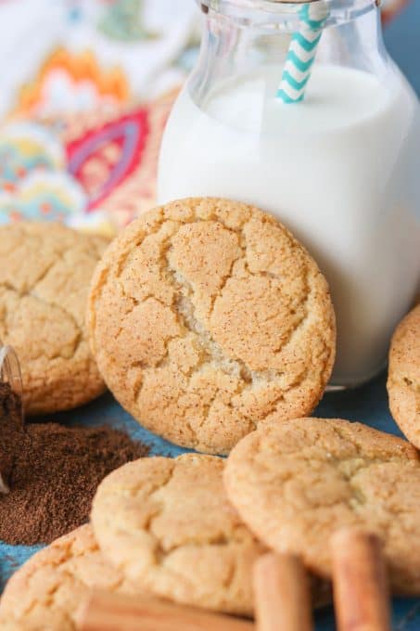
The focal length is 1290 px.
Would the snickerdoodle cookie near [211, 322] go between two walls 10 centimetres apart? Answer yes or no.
Yes.
